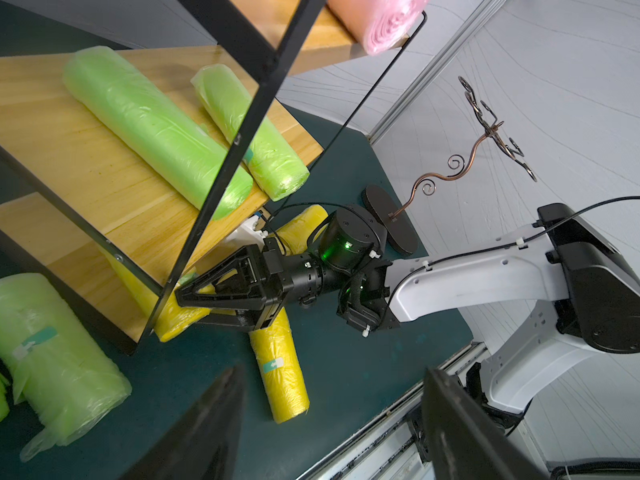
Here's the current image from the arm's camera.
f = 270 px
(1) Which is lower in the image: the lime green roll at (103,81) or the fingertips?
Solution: In the image, the fingertips appear lower than the lime green roll at (103,81).
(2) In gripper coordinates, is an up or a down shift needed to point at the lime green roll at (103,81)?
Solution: It's up.
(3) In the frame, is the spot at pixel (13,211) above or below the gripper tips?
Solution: The spot at pixel (13,211) appears above the gripper tips in the frame.
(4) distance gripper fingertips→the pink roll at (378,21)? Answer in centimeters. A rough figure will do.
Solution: Roughly 15 cm.
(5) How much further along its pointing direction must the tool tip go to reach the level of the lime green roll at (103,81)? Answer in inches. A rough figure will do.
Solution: Approx. 6 in.
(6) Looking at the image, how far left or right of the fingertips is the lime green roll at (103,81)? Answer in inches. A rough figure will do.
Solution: About 7 in left, I think.
